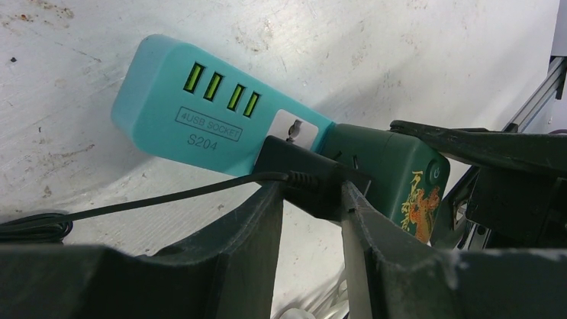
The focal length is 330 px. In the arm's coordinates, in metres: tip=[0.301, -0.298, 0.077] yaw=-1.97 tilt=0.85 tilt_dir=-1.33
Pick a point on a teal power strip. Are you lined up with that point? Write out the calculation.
Teal power strip: pixel (206, 114)
Going straight down, the gripper lands at: (307, 184)
Error right in the picture ≈ -0.028 m
Error up in the picture ≈ 0.031 m
Picture right, in the arm's axes = (cos(yaw), sin(yaw)) = (cos(-1.97), sin(-1.97)) = (-0.389, -0.921)
Picture up, in the arm's axes = (-sin(yaw), cos(yaw)) = (0.921, -0.389)
Move = error right × picture right + error up × picture up = -0.028 × (-0.389, -0.921) + 0.031 × (0.921, -0.389) = (0.039, 0.014) m
Goal = tip + move = (0.301, -0.298) + (0.039, 0.014) = (0.340, -0.284) m
Distance to move = √(0.039² + 0.014²) = 0.041 m
Lined up (within 0.02 m)? 0.041 ≥ 0.02, so no
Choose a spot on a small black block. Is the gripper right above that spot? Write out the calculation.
Small black block: pixel (305, 172)
Going straight down, the gripper lands at: (307, 184)
Error right in the picture ≈ 0.004 m
Error up in the picture ≈ 0.003 m
Picture right, in the arm's axes = (cos(yaw), sin(yaw)) = (cos(-1.97), sin(-1.97)) = (-0.389, -0.921)
Picture up, in the arm's axes = (-sin(yaw), cos(yaw)) = (0.921, -0.389)
Move = error right × picture right + error up × picture up = 0.004 × (-0.389, -0.921) + 0.003 × (0.921, -0.389) = (0.001, -0.005) m
Goal = tip + move = (0.301, -0.298) + (0.001, -0.005) = (0.302, -0.303) m
Distance to move = √(0.001² + (-0.005)²) = 0.005 m
Lined up (within 0.02 m)? 0.005 < 0.02, so yes
